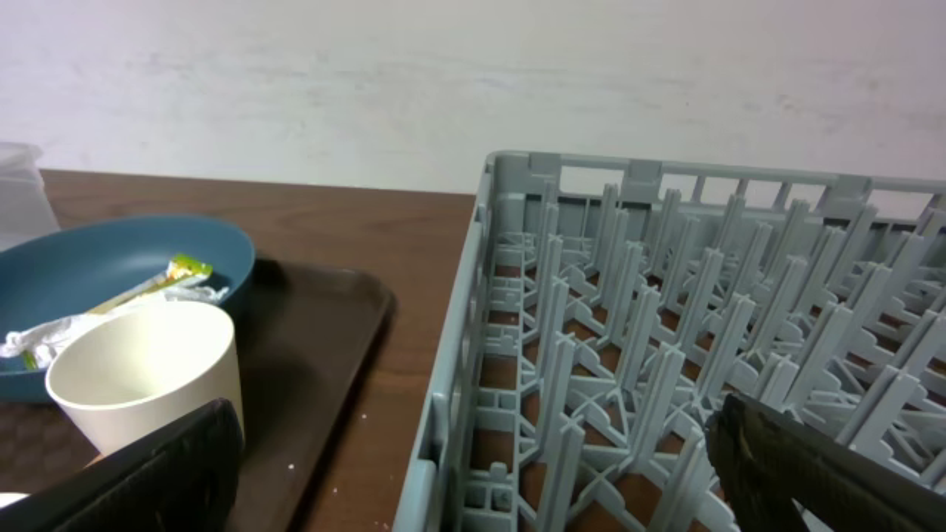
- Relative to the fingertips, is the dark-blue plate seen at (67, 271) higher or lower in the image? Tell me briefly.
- In the image, the dark-blue plate seen at (67, 271) appears higher than the fingertips.
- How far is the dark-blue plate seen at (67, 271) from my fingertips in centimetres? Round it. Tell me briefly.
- Roughly 44 cm.
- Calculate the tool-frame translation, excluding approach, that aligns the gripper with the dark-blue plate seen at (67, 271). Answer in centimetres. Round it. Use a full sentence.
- It's 33 cm left and 9 cm down in the gripper's frame.
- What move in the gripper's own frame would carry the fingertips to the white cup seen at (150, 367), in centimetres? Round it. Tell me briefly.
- You'd move 17 cm left, 8 cm down and 14 cm forward.
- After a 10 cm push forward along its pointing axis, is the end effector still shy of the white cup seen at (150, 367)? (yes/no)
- yes
